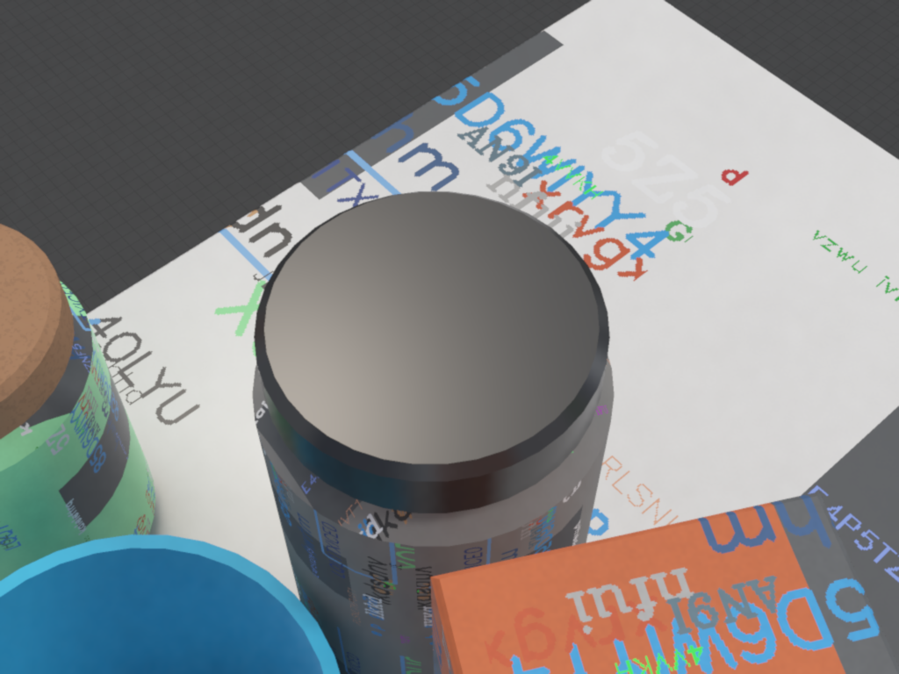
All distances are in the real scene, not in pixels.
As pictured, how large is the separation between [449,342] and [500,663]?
0.088 meters

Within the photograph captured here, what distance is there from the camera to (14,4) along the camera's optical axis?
1406mm

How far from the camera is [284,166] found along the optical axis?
1.264m

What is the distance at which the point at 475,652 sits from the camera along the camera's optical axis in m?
0.126

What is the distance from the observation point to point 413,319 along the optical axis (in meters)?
0.210

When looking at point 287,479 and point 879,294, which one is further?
point 879,294

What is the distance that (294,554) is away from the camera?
0.810 feet

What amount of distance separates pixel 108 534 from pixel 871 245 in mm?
255

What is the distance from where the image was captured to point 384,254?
0.218 metres

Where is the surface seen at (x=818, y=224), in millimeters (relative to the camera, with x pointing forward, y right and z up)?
(411, 122, 37)

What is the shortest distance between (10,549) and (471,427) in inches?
5.81

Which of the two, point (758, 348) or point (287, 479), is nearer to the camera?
point (287, 479)

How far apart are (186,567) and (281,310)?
74 millimetres

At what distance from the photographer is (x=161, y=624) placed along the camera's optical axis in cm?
28.3

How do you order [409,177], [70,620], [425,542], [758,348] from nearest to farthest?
[425,542] < [70,620] < [758,348] < [409,177]

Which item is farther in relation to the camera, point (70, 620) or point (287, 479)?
point (70, 620)

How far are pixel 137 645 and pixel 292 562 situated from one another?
5.8 centimetres

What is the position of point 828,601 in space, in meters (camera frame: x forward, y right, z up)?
(0.129, 0.039, -0.028)

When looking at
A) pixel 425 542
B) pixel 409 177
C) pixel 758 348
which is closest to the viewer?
pixel 425 542

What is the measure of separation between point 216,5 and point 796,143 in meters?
1.090

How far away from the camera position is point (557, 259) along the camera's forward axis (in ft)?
0.714

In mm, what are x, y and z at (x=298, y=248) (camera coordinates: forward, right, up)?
(219, -27, 16)

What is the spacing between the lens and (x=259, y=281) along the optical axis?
398mm
